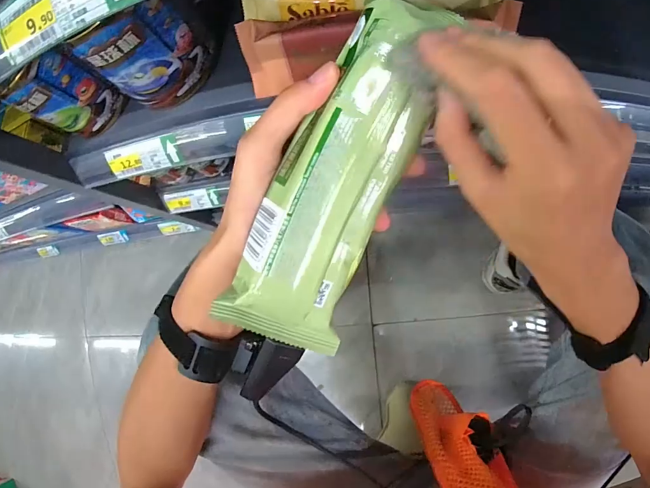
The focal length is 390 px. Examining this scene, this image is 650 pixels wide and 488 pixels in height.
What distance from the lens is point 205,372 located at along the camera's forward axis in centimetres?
24.7

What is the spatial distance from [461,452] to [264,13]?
0.455 m

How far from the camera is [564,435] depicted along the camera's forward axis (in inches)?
12.03

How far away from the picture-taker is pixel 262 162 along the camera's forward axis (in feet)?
0.641

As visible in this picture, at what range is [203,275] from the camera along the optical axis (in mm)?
225

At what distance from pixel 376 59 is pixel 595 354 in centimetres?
21.9

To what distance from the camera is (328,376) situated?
77.9cm

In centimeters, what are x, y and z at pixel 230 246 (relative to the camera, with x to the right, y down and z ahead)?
(-5.2, 0.1, 21.2)

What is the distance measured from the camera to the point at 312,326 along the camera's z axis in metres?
0.207

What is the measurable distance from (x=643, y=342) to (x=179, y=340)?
29.9 centimetres

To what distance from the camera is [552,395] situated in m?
0.320

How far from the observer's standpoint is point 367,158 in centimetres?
18.3

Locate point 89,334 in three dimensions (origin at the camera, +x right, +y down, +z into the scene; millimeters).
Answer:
(-642, 217, 891)

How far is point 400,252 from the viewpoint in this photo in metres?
0.768

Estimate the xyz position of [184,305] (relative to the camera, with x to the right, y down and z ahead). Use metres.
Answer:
(-0.091, 0.037, 0.237)
